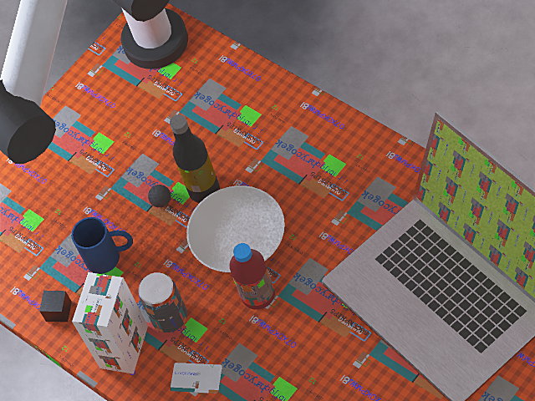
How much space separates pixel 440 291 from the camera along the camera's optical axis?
288.0 cm

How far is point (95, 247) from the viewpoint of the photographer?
2946mm

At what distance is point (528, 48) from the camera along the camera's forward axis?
4.067 meters

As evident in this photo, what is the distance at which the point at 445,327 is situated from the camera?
2843 mm

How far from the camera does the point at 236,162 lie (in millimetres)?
3099

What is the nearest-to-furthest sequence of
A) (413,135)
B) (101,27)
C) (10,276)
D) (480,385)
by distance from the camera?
(480,385) → (10,276) → (413,135) → (101,27)

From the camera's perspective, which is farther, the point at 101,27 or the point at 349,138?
the point at 101,27

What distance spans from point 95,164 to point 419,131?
1100 mm

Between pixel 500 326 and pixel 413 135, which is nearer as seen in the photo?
pixel 500 326

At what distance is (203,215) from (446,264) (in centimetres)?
45.5

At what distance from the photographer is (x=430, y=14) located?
13.675ft

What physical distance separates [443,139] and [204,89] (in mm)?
559

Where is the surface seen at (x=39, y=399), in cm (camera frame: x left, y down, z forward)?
(52.2, 45.7, 379.9)

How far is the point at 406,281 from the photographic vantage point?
290.0 cm

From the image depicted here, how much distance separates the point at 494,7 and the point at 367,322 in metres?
1.502

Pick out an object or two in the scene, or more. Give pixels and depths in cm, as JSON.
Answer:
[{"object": "mug", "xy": [98, 245], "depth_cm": 294.4}]

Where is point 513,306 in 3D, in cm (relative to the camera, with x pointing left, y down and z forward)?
(-42.2, 18.1, 284.2)

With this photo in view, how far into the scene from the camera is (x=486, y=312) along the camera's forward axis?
2844 mm
